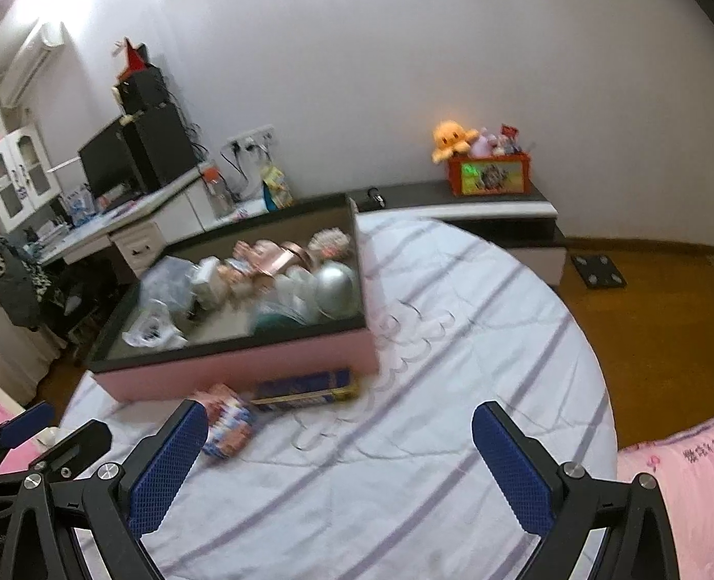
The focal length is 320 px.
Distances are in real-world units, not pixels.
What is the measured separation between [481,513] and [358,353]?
135mm

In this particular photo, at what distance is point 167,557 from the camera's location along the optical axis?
12.6cm

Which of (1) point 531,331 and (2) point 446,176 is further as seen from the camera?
(2) point 446,176

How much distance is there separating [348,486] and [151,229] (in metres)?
1.25

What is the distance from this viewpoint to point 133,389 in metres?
0.24

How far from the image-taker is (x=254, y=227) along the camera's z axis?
404 mm

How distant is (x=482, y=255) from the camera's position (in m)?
0.32

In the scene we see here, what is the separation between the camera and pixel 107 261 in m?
1.65

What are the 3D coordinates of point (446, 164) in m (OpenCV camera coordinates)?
(0.367, -0.514, 1.188)

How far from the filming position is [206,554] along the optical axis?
13.2 cm

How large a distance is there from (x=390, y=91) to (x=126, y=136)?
1139 mm

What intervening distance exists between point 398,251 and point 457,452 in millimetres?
232

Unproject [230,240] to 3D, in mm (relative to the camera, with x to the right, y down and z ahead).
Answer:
(-173, -70, 409)

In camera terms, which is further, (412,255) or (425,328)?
(412,255)

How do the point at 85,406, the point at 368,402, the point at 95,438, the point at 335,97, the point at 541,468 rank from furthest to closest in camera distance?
1. the point at 335,97
2. the point at 85,406
3. the point at 368,402
4. the point at 95,438
5. the point at 541,468

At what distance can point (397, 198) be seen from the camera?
4.119ft

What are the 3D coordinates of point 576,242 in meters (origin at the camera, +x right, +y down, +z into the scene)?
(1.172, -0.276, 1.390)

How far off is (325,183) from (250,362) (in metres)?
1.34

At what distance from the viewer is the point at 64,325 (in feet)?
4.17

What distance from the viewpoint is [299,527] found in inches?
5.78

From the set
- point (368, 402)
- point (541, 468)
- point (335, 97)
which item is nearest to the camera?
point (541, 468)

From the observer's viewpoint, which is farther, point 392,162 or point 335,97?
point 392,162

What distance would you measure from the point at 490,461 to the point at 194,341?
304mm
